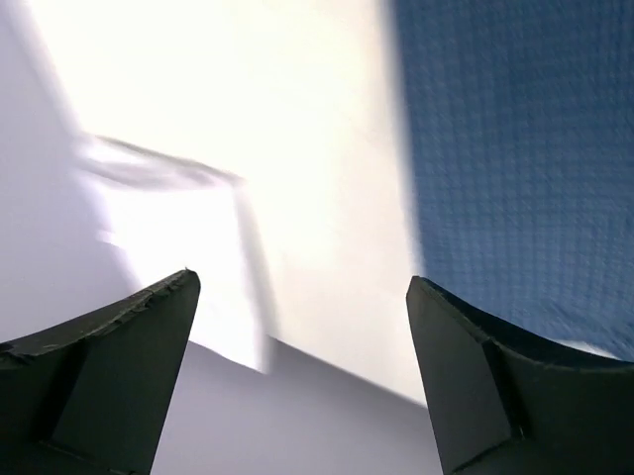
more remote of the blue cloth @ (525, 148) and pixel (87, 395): The blue cloth @ (525, 148)
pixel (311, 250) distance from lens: 13.3 in
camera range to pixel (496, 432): 3.0 in
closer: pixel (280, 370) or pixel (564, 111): Pixel (564, 111)
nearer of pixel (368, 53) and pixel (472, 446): Pixel (472, 446)
